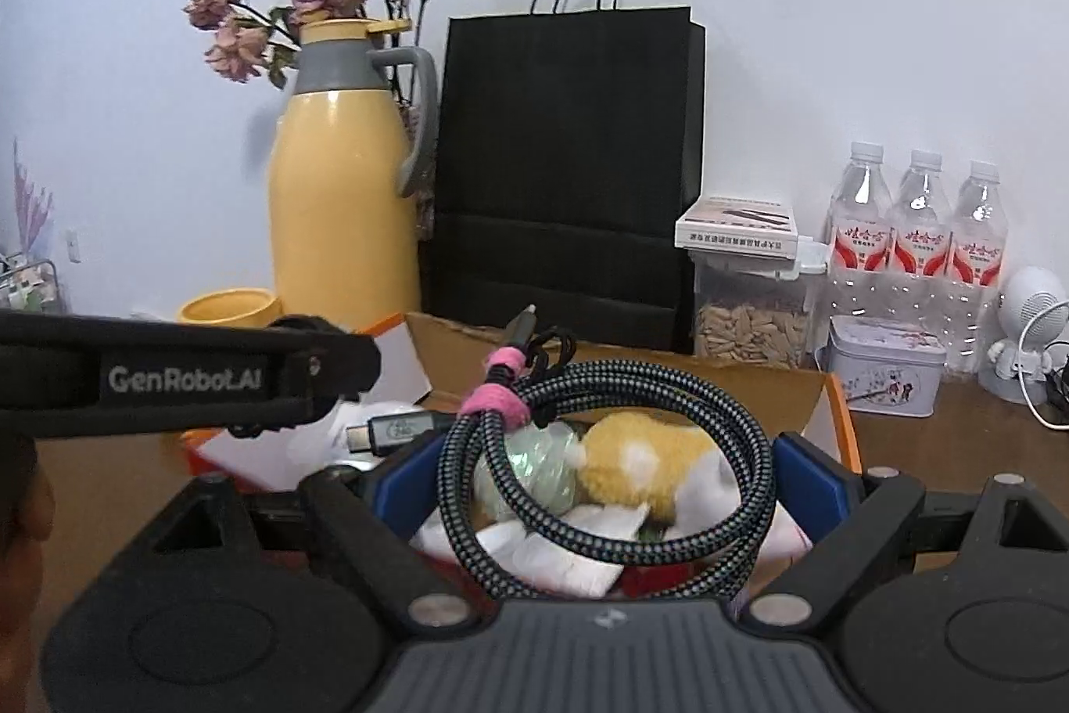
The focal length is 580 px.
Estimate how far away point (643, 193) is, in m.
0.497
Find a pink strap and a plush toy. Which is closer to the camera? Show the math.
Pink strap: pixel (492, 395), depth ~ 14.4 cm
Plush toy: pixel (631, 459), depth ~ 29.1 cm
Compare the depths: 14.4 < 29.1
Closer to the camera: pink strap
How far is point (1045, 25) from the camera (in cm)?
43.4
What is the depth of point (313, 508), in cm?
7.6
